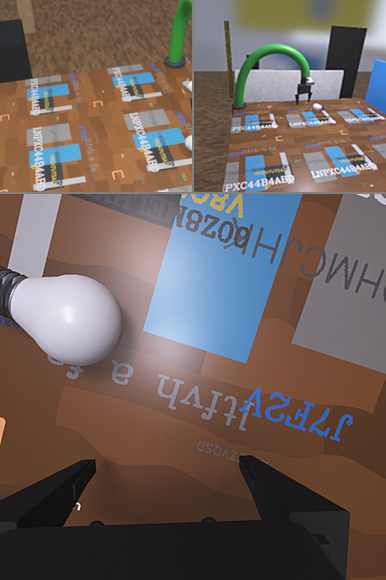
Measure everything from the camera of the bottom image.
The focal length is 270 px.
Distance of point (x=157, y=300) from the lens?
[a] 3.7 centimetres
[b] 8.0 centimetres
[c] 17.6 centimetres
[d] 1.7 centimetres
[c]
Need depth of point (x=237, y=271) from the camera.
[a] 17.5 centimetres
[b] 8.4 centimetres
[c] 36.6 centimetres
[a]
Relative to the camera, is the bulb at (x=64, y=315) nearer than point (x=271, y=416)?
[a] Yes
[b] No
[a]
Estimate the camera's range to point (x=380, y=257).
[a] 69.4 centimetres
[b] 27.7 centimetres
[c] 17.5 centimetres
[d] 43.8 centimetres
[c]
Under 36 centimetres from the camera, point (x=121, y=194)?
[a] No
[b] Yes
[b]
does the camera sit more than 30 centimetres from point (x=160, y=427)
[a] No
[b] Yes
[a]
